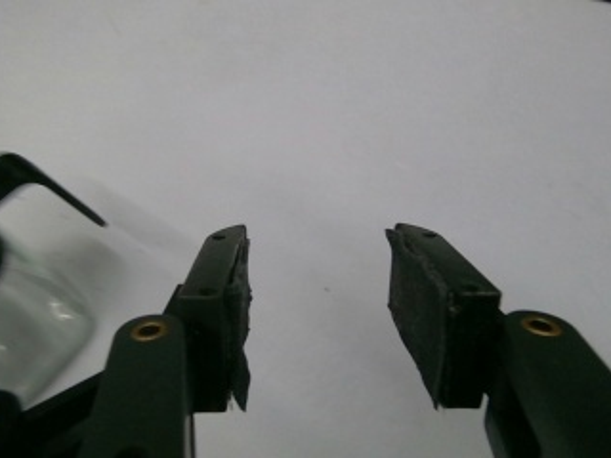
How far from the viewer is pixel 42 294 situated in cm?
20.0

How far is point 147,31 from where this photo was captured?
1.021 feet

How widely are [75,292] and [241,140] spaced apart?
126 millimetres

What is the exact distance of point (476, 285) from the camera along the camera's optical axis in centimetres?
7.4

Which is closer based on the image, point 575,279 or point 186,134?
point 575,279

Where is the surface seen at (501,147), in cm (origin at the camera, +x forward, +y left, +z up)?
(24.3, -11.2, 4.7)

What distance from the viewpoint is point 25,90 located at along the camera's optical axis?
28.4 centimetres

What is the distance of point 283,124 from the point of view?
0.257 m

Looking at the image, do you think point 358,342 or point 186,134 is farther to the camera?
point 186,134

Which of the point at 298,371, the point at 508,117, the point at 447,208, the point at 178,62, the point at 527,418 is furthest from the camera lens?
the point at 178,62

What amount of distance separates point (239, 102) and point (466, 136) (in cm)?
14.2

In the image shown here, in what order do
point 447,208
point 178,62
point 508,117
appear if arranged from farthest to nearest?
point 178,62 > point 508,117 > point 447,208

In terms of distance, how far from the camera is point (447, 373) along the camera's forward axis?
76mm

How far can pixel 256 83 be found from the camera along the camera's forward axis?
0.909 ft

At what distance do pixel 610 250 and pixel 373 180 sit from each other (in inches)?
4.73

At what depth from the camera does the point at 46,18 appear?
1.075 ft

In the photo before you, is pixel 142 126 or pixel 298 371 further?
pixel 142 126

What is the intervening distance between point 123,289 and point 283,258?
3.26 inches

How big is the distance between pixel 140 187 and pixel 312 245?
10.7cm

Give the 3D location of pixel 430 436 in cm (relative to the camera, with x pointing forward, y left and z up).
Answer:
(16.9, -5.0, -8.4)

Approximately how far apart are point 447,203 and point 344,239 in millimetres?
60

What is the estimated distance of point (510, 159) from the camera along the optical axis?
0.784 ft

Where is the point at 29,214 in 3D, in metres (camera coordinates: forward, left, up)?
(0.231, 0.160, 0.008)
